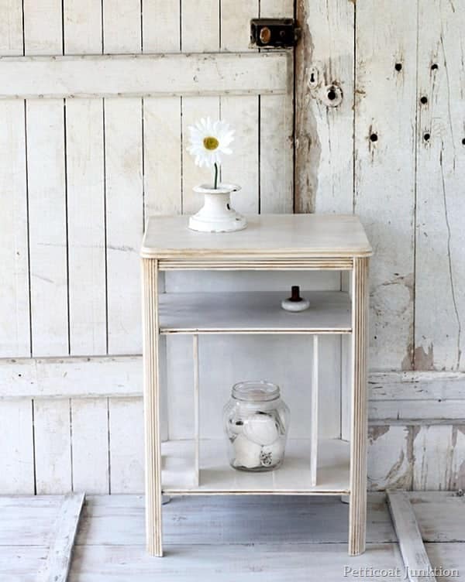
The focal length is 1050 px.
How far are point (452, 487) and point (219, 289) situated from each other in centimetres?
89

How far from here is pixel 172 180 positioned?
2.90 metres

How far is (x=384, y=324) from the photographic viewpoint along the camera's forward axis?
2.97m

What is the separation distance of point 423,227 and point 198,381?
2.49 feet

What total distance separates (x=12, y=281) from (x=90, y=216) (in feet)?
0.94

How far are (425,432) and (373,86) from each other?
3.24 feet

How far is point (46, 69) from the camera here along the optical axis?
2.81 metres

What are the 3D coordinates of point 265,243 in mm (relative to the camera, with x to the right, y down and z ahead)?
(79, -114, 2512)

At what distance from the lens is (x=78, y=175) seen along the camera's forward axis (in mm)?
2889

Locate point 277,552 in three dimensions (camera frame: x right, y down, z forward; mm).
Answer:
(113, 664, 2668)

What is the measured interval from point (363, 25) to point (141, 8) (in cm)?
59

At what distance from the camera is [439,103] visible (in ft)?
9.32

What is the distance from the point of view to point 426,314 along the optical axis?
2961 millimetres

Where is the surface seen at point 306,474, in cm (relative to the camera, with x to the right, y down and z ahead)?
(19, 47, 268)

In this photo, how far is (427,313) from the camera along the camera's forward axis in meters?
2.96

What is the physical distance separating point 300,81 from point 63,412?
1139mm

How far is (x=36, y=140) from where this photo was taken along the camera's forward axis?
2869 mm

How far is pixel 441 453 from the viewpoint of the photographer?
3.03 metres
